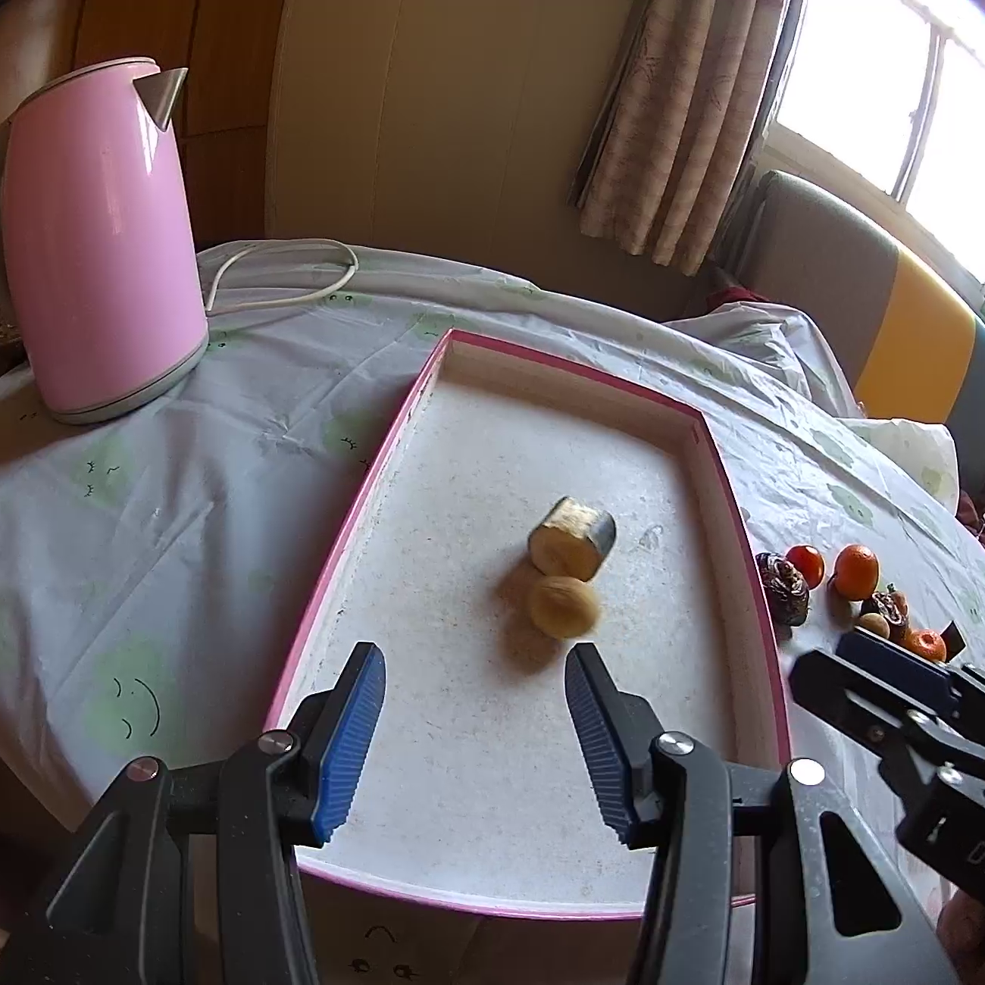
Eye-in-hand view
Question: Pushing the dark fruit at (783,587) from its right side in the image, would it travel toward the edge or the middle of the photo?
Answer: the middle

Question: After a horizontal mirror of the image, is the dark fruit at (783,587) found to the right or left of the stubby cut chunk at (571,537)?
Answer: left

